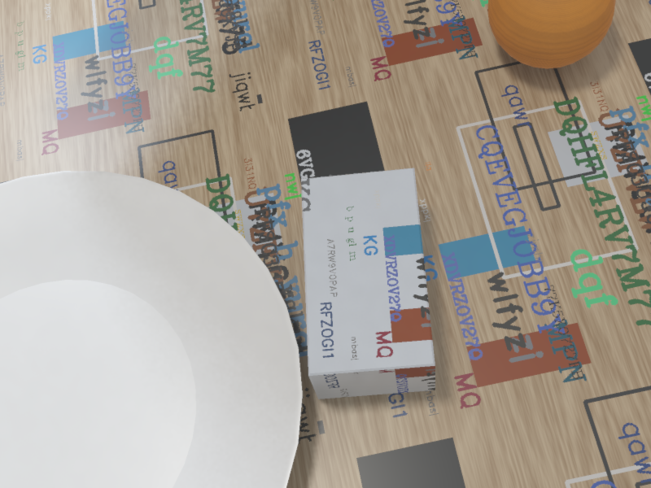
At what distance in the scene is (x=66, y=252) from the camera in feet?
1.551

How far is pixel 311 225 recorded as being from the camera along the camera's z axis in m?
0.429

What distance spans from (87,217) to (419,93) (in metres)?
0.195

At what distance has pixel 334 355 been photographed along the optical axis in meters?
0.399

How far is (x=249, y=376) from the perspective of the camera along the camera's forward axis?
1.392 ft

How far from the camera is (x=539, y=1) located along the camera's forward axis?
1.481 ft

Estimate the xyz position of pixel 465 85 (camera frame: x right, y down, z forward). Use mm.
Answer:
(78, -89, 501)

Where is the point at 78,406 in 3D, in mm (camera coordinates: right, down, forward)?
(-121, 80, 438)

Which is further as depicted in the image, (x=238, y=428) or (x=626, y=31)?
(x=626, y=31)

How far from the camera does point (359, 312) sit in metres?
0.407

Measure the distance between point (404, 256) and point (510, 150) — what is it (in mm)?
105

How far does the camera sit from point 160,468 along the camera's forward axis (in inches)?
16.53

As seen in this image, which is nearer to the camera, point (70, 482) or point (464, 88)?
point (70, 482)

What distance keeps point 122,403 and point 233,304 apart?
0.072 m

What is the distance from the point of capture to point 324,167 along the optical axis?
0.488m

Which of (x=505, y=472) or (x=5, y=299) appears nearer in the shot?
(x=505, y=472)

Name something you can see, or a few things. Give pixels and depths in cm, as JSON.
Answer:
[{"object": "box", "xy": [365, 285], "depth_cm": 41.2}]

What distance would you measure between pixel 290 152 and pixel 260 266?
0.085 metres
